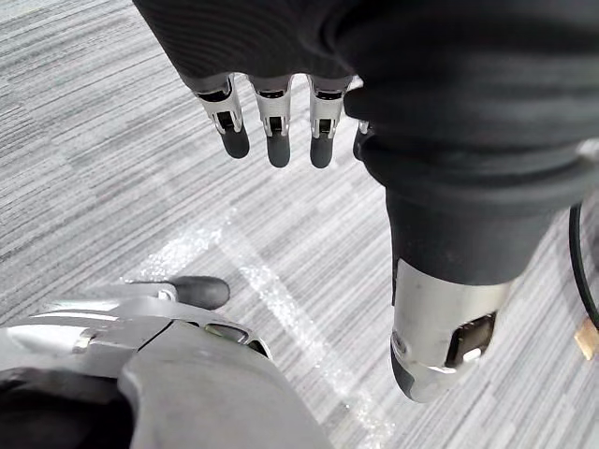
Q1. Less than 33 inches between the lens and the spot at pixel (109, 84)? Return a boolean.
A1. True

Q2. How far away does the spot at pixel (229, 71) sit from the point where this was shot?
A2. 91 millimeters

